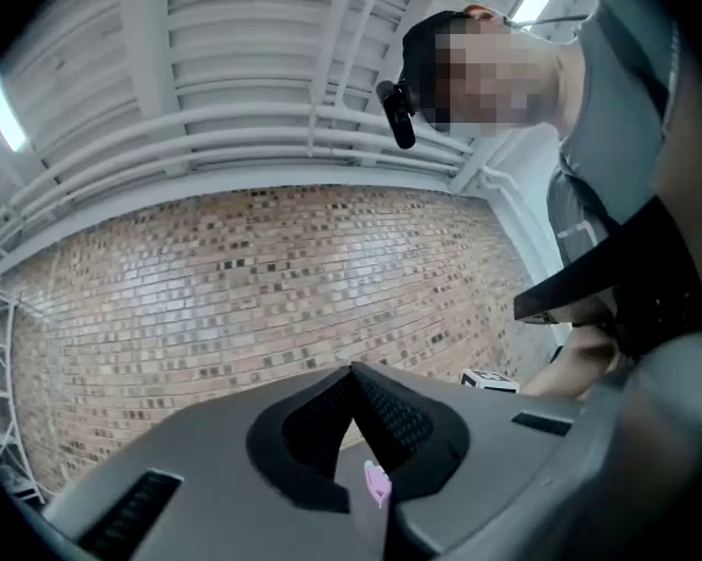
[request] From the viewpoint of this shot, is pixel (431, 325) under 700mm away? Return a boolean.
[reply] False
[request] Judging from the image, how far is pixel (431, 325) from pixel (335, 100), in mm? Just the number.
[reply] 1887
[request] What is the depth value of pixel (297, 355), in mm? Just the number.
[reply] 856
